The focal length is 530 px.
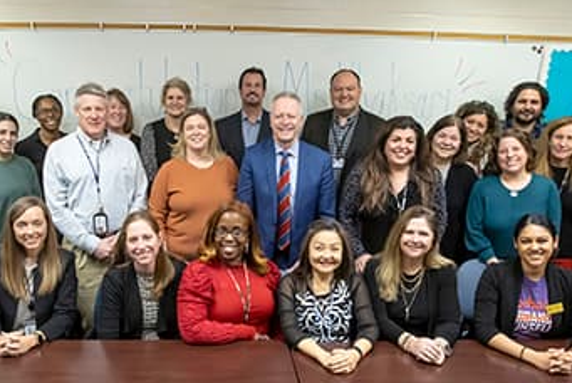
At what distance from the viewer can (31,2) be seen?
3684 mm

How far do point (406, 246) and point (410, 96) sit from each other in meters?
2.09

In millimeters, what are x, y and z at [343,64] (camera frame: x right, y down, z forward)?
(395, -911, 4051)

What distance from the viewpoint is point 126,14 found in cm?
378

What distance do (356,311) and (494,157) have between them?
1371 millimetres

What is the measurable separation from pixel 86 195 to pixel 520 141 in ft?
7.65

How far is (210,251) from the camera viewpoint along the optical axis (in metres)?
2.27

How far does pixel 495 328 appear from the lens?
2.26 meters

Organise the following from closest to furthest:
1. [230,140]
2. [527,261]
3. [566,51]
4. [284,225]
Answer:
[527,261] → [284,225] → [230,140] → [566,51]

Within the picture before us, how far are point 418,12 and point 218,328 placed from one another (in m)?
2.93

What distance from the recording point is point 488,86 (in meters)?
4.25

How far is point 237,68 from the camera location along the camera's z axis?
156 inches

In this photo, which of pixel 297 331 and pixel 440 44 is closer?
pixel 297 331

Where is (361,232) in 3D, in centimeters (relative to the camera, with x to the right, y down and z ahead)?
(40, 24, 295)

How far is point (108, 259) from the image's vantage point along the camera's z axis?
9.08 ft

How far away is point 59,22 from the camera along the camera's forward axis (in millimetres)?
3727

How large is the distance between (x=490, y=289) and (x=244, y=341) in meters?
1.08

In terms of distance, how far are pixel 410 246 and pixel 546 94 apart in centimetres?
185

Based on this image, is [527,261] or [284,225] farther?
[284,225]

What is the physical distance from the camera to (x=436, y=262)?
2419 millimetres

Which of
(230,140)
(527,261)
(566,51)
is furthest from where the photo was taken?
(566,51)

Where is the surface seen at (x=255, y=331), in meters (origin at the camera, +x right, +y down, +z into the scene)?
(-0.14, 0.61, 2.24)

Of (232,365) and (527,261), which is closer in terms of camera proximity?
(232,365)
